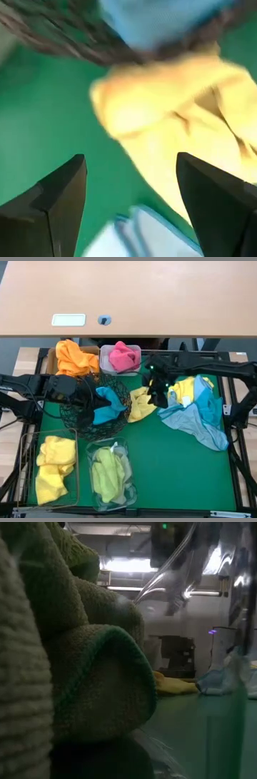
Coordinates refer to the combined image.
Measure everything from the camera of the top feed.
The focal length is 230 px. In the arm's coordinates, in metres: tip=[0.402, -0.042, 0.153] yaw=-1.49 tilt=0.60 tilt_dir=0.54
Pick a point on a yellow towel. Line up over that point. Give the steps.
Yellow towel: at (201, 128)
Where the gripper would land: (156, 167)
Gap right in the image: about 0.045 m
Gap up in the image: about 0.036 m
Image right, in the arm's axes = (cos(yaw), sin(yaw)) = (cos(-1.49), sin(-1.49)) = (0.081, -0.997)
Image up, in the arm's axes = (-sin(yaw), cos(yaw)) = (0.997, 0.081)
Move = gap right * image right + gap up * image up = 0.045 * (0.081, -0.997) + 0.036 * (0.997, 0.081) = (0.040, -0.042) m
Target = tip + move = (0.402, -0.042) + (0.040, -0.042) = (0.442, -0.084) m
Distance to move = sqrt(0.040^2 + (-0.042)^2) = 0.058 m
Lined up before moving (within 0.02 m)? 0.058 >= 0.02, so no
